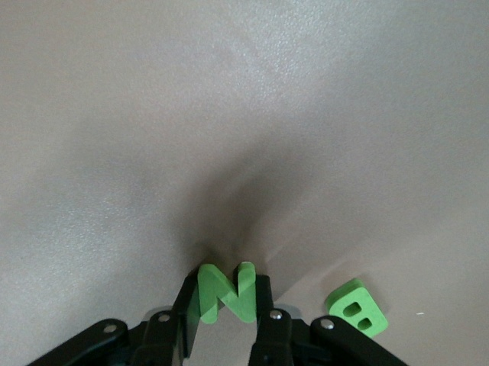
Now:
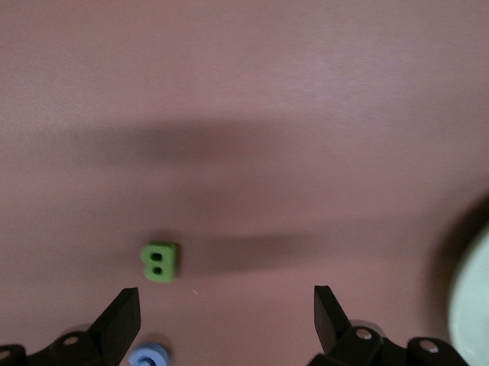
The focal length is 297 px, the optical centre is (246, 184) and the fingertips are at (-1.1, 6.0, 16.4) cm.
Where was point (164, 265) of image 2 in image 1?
[368, 311]
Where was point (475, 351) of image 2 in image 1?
out of view
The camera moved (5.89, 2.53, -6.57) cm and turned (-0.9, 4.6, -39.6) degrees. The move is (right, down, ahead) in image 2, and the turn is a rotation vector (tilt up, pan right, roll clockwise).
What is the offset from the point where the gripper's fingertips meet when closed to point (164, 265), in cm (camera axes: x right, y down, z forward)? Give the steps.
In image 1: (368, 311)
Lens distortion: small
Without the rotation = (368, 311) rotated by (0.9, -4.6, 39.6) degrees = (238, 343)
Parallax in y = 343 - 265 = 78 px
Pixels from centre = 343 - 184 = 159 px
Depth = (focal length · move down - pixels from centre · move ahead) / parallax = (297 · 2.53 - 159 · (-6.57)) / 78 = (751.41 - (-1044.63)) / 78 = 1796.04 / 78 = 23.0 cm
Right of the camera = (x - centre x) · depth / focal length = (164 - 246) · 23.0 / 297 = -6.4 cm
Down from the camera = (y - centre y) · depth / focal length = (265 - 184) · 23.0 / 297 = 6.3 cm
From the fingertips = (right, down, depth) - fingertips = (-6.4, 6.3, 23.0) - (-1.1, 6.0, 16.4) = (-5.3, 0.3, 6.6) cm
Between the fingers? no
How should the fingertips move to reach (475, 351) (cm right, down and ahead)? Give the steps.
In image 1: out of view, so can't triangulate
Depth ≈ 22.4 cm
Right of the camera ≈ 17.5 cm
Down from the camera ≈ 12.7 cm
From the fingertips = (right, down, depth) - fingertips = (17.5, 12.7, 22.4) - (-1.1, 6.0, 16.4) = (18.6, 6.7, 6.0) cm
Between the fingers? no
